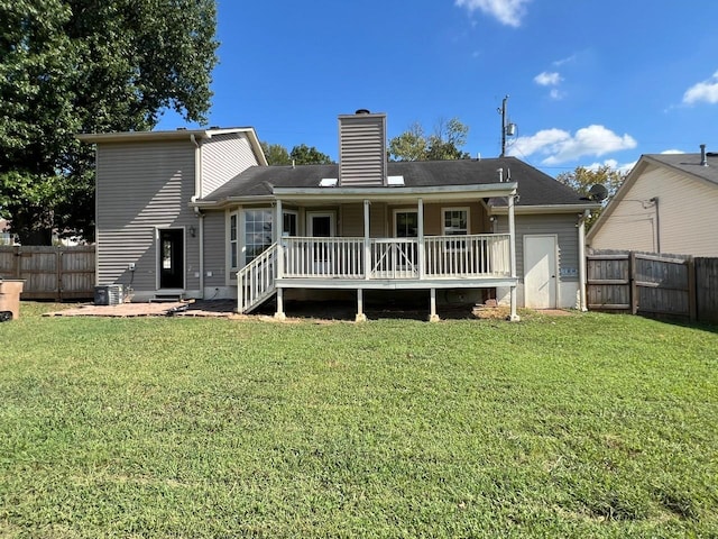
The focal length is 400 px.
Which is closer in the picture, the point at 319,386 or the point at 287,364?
the point at 319,386

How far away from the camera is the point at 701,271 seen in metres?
9.81

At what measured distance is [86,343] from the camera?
6.72 m

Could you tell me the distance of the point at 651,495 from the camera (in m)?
2.62

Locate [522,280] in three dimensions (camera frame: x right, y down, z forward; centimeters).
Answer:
(446, 29, 1088)

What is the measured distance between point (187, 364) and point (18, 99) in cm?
1290

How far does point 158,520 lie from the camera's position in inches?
93.1

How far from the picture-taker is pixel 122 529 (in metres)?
2.29

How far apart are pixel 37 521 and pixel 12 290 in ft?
29.9

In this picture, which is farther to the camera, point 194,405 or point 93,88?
point 93,88

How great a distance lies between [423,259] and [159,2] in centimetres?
1745

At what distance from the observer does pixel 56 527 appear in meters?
2.31

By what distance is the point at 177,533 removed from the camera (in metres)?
2.26

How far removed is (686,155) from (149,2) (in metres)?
23.3

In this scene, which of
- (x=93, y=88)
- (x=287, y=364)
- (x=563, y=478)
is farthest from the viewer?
(x=93, y=88)

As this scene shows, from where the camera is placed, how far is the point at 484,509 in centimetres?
247

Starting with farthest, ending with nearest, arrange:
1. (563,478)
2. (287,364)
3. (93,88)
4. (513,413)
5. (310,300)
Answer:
(93,88), (310,300), (287,364), (513,413), (563,478)

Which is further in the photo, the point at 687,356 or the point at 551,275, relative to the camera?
the point at 551,275

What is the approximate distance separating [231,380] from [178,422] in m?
1.19

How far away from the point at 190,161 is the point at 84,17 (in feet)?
29.2

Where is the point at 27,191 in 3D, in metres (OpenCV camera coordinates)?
(-10.77, -2.53, 12.93)

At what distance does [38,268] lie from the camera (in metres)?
12.8

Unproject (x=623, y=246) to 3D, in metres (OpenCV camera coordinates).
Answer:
(12.42, -1.08, 18.70)
